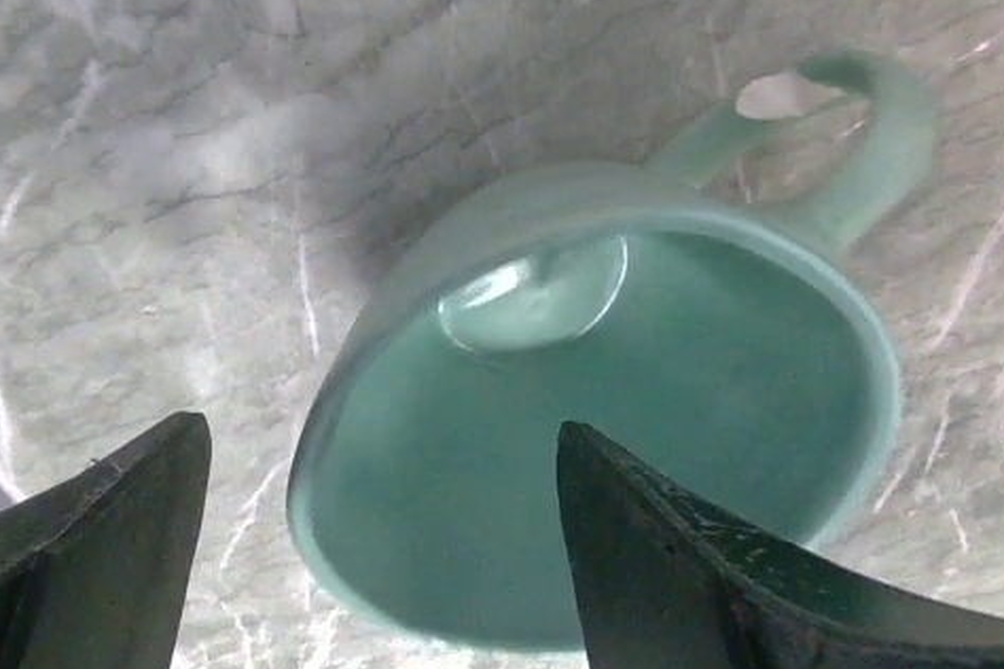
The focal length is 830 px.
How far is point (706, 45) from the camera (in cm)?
14.6
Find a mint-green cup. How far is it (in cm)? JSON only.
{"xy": [623, 375], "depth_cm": 16.9}
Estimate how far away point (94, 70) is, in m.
0.151
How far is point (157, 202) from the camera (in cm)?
16.7
